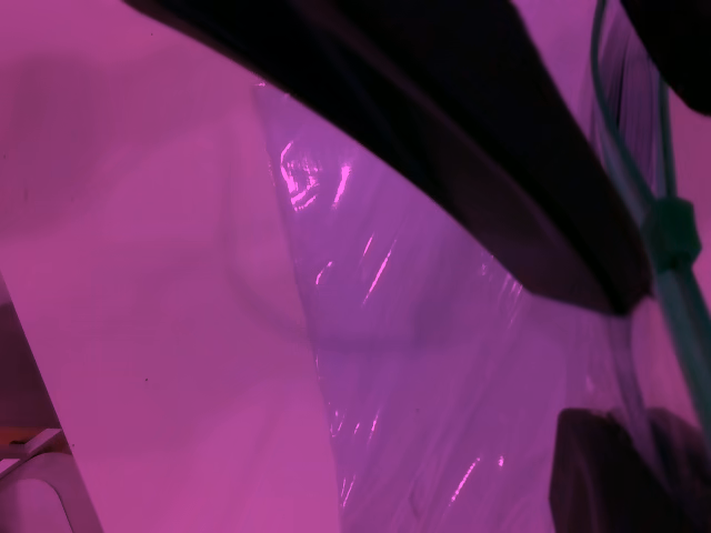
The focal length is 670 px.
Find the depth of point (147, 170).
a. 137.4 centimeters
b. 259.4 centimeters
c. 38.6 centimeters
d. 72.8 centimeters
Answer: c
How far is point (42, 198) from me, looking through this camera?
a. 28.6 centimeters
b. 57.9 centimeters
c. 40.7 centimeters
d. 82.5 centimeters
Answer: c
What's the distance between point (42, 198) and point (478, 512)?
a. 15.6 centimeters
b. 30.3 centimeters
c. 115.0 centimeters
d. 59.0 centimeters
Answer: b
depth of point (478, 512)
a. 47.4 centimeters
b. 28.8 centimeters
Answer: b
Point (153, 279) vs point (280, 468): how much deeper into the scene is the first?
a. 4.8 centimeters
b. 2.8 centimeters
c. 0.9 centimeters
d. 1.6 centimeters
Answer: a
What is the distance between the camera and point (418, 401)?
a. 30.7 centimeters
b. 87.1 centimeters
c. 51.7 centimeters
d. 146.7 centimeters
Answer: a
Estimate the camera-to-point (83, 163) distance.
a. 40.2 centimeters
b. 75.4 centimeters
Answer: a
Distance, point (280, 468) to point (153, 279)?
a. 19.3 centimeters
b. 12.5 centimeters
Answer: b
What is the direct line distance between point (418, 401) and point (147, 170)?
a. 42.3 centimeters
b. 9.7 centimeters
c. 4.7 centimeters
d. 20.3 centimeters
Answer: d
